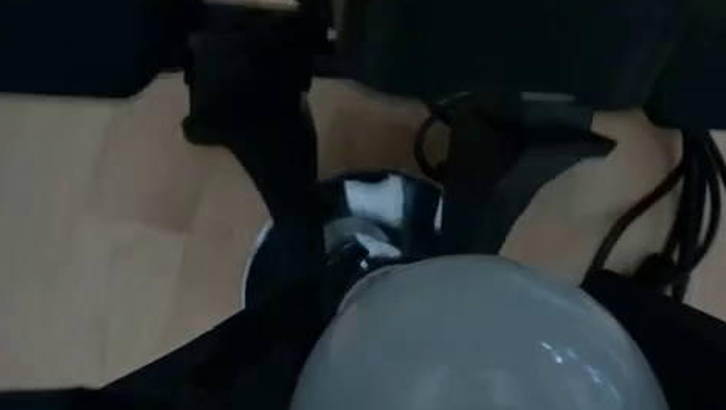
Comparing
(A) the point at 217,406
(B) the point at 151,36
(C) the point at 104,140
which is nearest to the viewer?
(A) the point at 217,406

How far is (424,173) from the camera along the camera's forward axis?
8.32 inches

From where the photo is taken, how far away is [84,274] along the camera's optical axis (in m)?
0.204

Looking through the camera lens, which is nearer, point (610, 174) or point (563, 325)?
point (563, 325)

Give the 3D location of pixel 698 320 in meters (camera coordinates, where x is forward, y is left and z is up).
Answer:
(0.074, -0.053, -0.018)

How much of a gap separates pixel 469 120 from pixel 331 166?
74mm

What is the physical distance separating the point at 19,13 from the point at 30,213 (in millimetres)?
135

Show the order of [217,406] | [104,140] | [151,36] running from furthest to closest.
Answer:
[104,140], [151,36], [217,406]

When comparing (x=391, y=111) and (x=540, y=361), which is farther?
(x=391, y=111)

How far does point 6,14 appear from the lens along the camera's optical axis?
0.092m

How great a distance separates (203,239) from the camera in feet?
0.679

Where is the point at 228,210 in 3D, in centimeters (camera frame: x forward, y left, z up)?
(20.7, 5.3, -0.2)

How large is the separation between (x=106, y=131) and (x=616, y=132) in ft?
0.703

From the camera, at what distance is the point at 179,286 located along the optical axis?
20.6cm

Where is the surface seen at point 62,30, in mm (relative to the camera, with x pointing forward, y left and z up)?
(93, 53, 31)

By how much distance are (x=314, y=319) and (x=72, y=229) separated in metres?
0.153

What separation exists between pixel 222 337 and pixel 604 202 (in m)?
0.191

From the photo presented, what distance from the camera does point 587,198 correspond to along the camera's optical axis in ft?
0.708

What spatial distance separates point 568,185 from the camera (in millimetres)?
215

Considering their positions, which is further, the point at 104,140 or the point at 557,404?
the point at 104,140

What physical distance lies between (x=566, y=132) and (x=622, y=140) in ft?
0.359

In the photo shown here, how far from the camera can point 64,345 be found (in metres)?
0.204

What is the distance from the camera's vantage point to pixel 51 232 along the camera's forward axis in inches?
8.04
